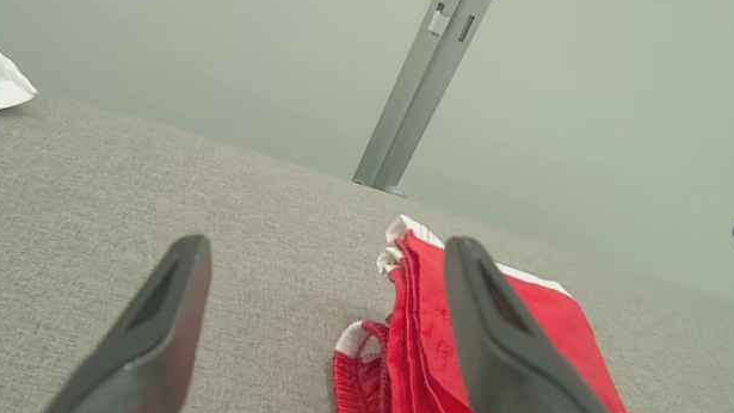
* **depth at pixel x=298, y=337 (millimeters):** 292
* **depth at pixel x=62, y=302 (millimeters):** 245
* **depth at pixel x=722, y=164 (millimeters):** 889
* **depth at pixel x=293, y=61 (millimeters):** 684
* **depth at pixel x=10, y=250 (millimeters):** 258
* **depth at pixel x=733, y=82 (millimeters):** 830
